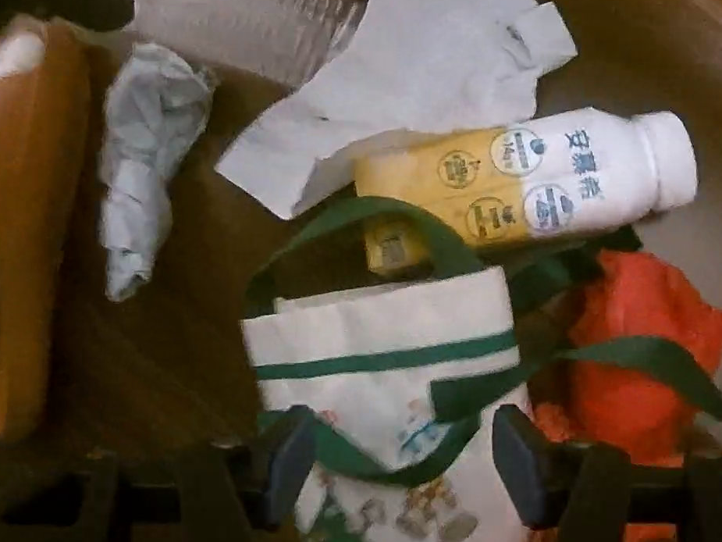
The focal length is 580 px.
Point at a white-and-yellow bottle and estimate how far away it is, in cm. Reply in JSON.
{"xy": [545, 189], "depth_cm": 20.9}
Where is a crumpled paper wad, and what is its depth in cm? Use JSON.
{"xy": [147, 142], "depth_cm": 27.7}
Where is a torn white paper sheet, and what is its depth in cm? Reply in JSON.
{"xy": [443, 64], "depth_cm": 25.5}
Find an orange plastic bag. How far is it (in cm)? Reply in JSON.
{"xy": [630, 415], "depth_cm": 19.4}
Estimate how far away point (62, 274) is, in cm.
30.2
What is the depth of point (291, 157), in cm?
26.2
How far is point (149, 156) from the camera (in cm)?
27.9
